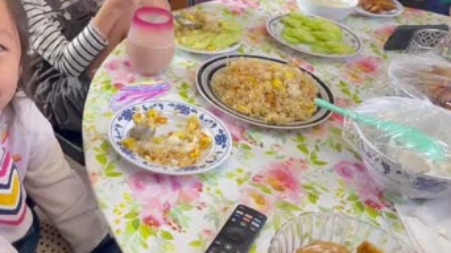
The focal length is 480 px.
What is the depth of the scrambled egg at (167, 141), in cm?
82.1
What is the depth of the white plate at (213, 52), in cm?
115.0
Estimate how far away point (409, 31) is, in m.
1.349
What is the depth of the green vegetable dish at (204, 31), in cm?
122.9
